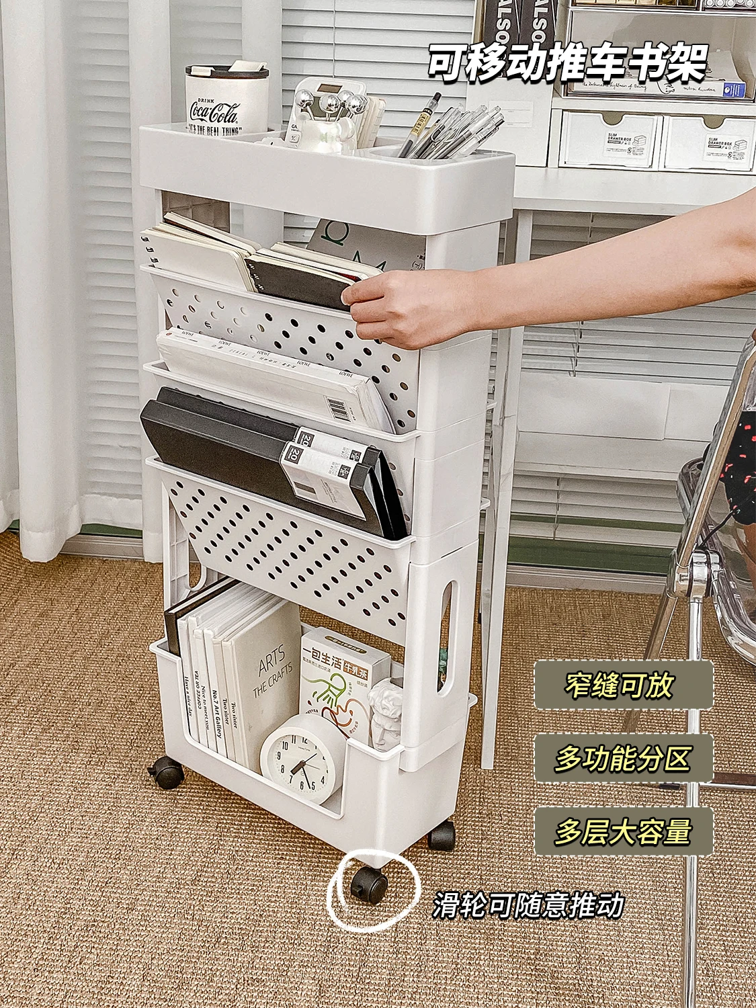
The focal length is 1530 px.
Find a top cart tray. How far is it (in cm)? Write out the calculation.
Pixel: (330, 181)
Opposite edges: (140, 159), (509, 201)
Span in pixels = sqrt((509 - 140)**2 + (201 - 159)**2) = 371 px
Physical span ~ 34.7 cm
Distance from the camera = focal length * physical span / span in pixels = 1530 * 34.7 / 371 = 143.1 cm
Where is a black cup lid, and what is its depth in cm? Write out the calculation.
Pixel: (228, 72)
Opposite edges: (185, 68), (269, 74)
Span in pixels = sqrt((269 - 185)**2 + (74 - 68)**2) = 84 px
Physical span ~ 8.5 cm
Distance from the camera = focal length * physical span / span in pixels = 1530 * 8.5 / 84 = 154.8 cm
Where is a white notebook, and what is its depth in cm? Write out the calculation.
Pixel: (276, 379)
Opposite edges: (157, 343), (389, 415)
Span in pixels = sqrt((389 - 157)**2 + (415 - 343)**2) = 243 px
Physical span ~ 23.6 cm
Distance from the camera = focal length * physical span / span in pixels = 1530 * 23.6 / 243 = 148.6 cm
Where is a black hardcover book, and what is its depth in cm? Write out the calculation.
Pixel: (252, 457)
Opposite edges: (143, 411), (405, 530)
Span in pixels = sqrt((405 - 143)**2 + (530 - 411)**2) = 288 px
Physical span ~ 28.7 cm
Distance from the camera = focal length * physical span / span in pixels = 1530 * 28.7 / 288 = 152.5 cm
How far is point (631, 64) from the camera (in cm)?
191.8
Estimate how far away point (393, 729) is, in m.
1.590
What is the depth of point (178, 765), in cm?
176.4
